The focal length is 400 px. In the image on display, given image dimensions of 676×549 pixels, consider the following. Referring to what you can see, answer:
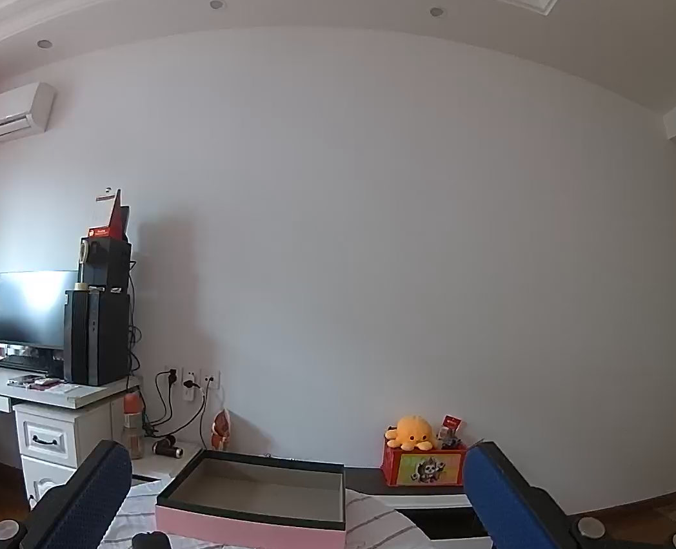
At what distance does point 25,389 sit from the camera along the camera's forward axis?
1.022m

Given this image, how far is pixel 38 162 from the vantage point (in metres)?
1.692

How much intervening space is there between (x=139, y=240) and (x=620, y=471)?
281.8 centimetres

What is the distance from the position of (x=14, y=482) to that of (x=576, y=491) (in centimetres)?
304.4

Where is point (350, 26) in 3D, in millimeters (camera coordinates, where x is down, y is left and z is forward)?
(-1351, -104, 1849)

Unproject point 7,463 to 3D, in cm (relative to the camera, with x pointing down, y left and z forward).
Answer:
(100.2, 185.3, 146.4)

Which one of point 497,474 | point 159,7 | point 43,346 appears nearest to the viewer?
point 497,474

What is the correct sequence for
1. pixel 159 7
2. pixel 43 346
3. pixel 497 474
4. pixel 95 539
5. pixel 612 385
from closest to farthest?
pixel 95 539 → pixel 497 474 → pixel 43 346 → pixel 159 7 → pixel 612 385

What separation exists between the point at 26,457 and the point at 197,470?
0.956 meters

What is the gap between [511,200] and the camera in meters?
1.777

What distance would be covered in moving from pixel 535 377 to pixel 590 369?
36.0 cm

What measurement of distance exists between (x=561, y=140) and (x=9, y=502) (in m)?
3.414

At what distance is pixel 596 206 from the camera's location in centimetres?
181.5

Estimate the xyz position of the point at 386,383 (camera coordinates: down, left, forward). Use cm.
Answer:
(45.3, -20.7, 162.0)

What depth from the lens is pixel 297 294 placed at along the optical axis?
165.0 cm

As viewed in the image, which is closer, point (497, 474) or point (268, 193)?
point (497, 474)

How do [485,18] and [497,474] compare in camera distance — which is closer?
[497,474]

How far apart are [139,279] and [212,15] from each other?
143.2 centimetres

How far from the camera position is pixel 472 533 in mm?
1188

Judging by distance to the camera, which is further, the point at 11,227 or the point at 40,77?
the point at 40,77

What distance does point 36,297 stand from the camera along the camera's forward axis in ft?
4.730

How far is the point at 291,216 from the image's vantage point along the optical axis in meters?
1.698

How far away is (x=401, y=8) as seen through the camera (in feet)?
5.471
